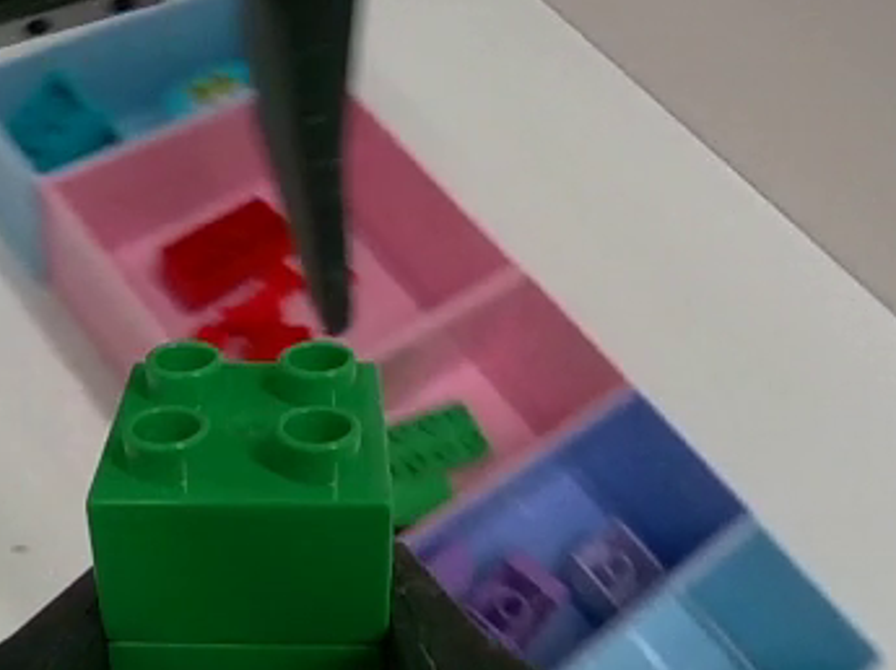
Q1. With focus locked on the purple brick at <611, 567>, does the green lego at <242, 528> sit in front of the focus or behind the focus?
A1. In front of the focus

Q2. Which way would a fan aimed from the green lego at <242, 528> at the purple brick at <611, 567> push the air, left or right as seen by the camera?
A2. Right

Q3. If a spotlight crossed the photo starting at the right edge, would it light the green lego at <242, 528> after or before lighting the centre?
A3. After

